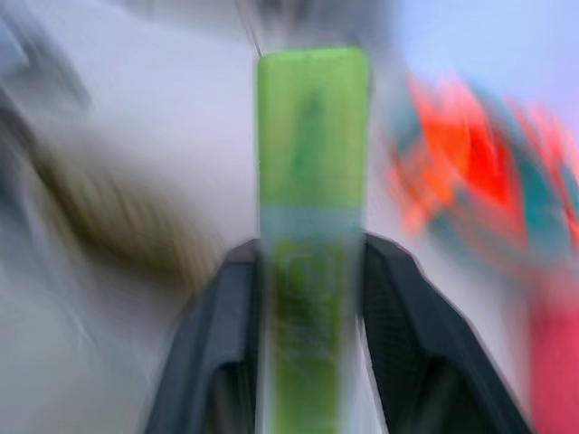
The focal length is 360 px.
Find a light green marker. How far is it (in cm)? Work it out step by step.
Position in the image: (312, 92)
Edge pixels: (260, 240), (361, 241)
Span in the image = sqrt((361 - 260)**2 + (241 - 240)**2) = 101 px
Physical span ~ 2.4 cm
Distance = focal length * physical span / span in the image = 360 * 2.4 / 101 = 8.6 cm
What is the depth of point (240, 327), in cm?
6.1
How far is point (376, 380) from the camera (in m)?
0.076
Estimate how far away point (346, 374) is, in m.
0.088
